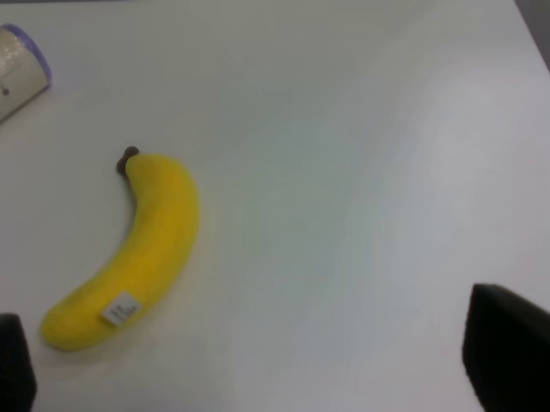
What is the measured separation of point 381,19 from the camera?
0.60m

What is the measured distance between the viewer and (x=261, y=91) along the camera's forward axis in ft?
1.73

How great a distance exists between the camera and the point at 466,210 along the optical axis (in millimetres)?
449

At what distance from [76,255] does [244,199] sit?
141 millimetres

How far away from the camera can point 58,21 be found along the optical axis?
582 mm

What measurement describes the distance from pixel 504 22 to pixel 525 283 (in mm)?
331

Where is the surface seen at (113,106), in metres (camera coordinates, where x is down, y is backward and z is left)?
(-0.106, -0.510, 0.160)

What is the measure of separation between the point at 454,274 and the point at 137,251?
9.48 inches

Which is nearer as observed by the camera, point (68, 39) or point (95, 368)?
point (95, 368)

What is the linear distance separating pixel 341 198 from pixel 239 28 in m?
0.25

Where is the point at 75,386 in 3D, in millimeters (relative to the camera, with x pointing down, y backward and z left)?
(115, -359, 138)

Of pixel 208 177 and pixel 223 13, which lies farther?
pixel 223 13

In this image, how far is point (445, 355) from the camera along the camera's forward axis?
377 mm

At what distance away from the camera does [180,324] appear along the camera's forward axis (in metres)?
0.39

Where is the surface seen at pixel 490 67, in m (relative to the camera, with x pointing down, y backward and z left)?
(-0.156, -0.553, -0.218)

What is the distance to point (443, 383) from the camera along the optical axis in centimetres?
36.6

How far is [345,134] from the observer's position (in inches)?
19.53

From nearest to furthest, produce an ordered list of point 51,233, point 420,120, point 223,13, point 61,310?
point 61,310 < point 51,233 < point 420,120 < point 223,13

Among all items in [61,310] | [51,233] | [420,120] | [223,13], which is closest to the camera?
[61,310]

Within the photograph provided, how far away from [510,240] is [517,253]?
0.041 ft

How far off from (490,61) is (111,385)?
0.48 m

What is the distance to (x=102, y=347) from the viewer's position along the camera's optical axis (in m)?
0.38

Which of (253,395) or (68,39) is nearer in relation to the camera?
(253,395)
